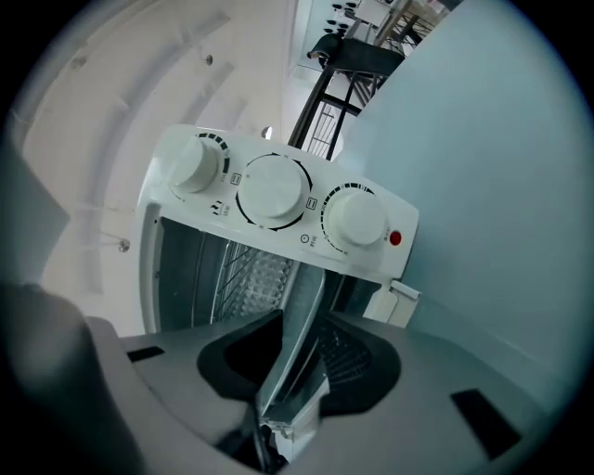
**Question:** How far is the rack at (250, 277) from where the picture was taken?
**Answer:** around 13.9 in

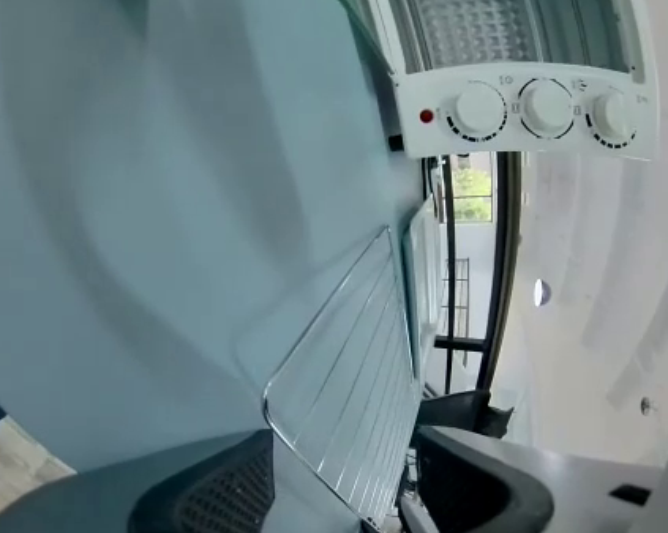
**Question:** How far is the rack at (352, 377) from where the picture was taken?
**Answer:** around 7.0 in

